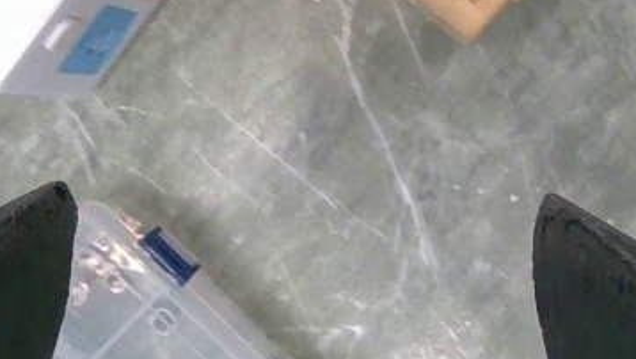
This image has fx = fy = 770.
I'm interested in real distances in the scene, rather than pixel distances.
How far are the point at (240,96) and the point at (604,198) from each other? Round it. Answer in a sentence.
Answer:
From the point at (240,96) to the point at (604,198) it is 7 inches.
distance the point at (372,276) and the point at (143,237)
Round it. Answer in a sentence.
Answer:
The 3D distance between the point at (372,276) and the point at (143,237) comes to 4 inches.
Estimate depth: the point at (604,198). Round it. Answer in a sentence.
Answer:
The depth of the point at (604,198) is 13 inches.
How much distance separates the camera from the point at (251,118)? Round it. Answer in a sentence.
Answer:
From the look of it, the point at (251,118) is 14 inches from the camera.
Can you tell how far the point at (249,212) is from the camera? Round it. Answer in a sentence.
Answer:
The point at (249,212) appears at a camera distance of 14 inches.
